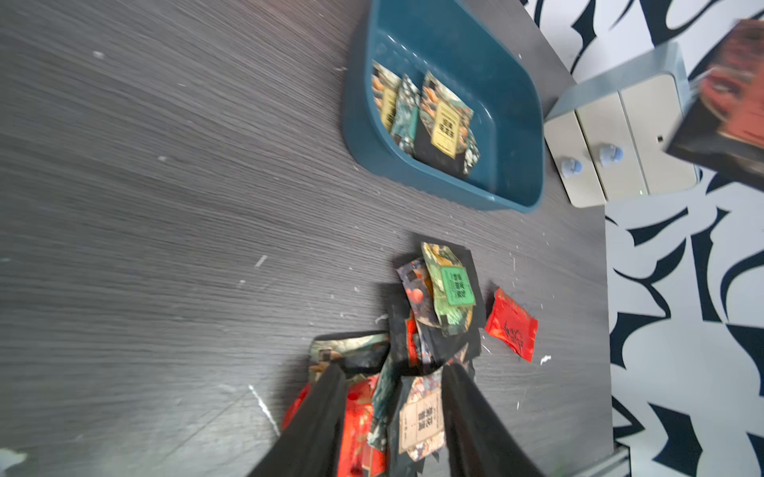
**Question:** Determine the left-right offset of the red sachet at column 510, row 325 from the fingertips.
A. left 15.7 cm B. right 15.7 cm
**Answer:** B

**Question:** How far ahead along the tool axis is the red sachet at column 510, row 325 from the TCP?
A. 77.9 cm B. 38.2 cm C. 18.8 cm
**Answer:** C

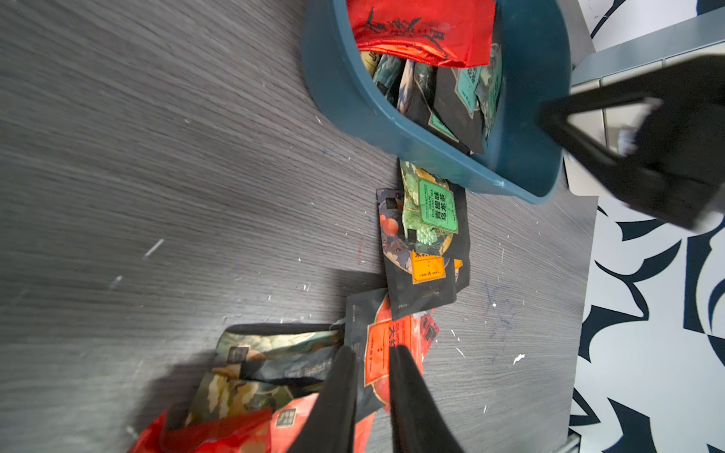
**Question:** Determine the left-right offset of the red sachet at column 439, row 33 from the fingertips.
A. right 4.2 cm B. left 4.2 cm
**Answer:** A

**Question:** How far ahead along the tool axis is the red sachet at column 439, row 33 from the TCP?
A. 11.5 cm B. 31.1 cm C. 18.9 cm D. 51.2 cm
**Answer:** A

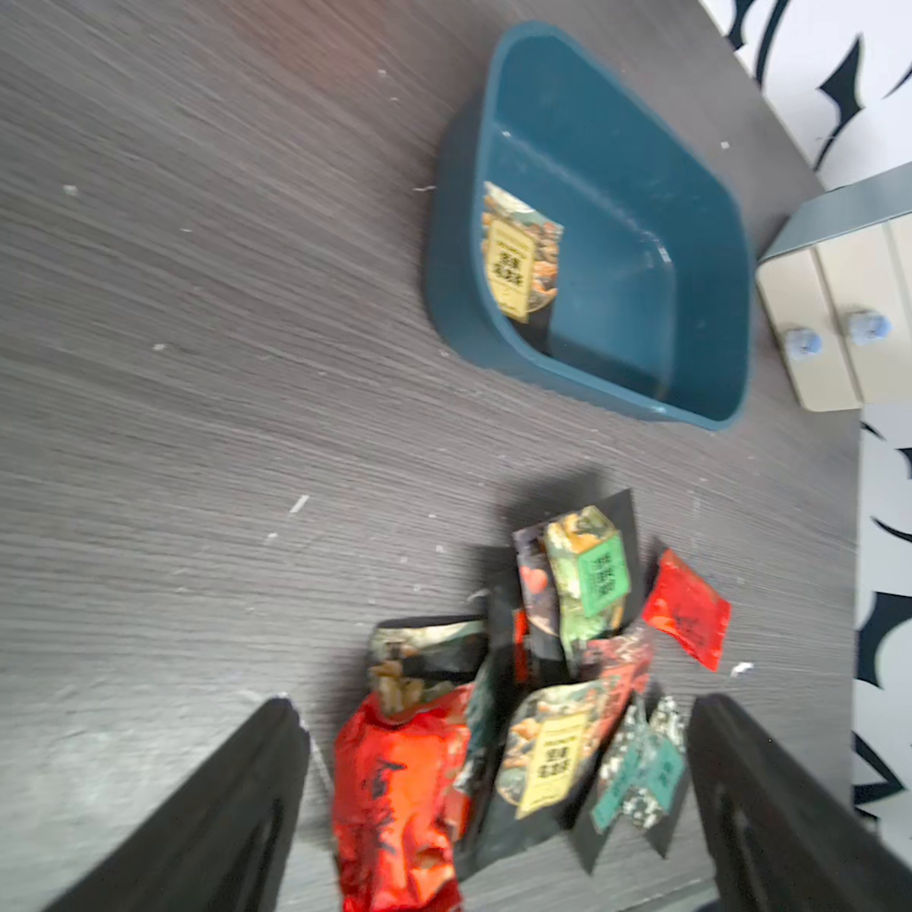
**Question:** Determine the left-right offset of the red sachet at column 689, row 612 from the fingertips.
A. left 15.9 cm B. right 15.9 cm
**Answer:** B

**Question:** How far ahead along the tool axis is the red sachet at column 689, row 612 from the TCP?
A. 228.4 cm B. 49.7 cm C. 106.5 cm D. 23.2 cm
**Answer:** D

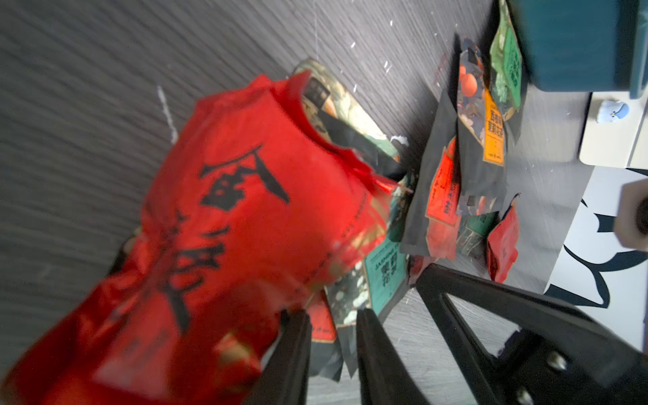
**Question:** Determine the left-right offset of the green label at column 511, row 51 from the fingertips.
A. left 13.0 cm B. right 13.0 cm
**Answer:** B

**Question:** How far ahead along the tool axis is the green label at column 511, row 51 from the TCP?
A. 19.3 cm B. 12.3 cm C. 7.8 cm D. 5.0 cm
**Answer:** B

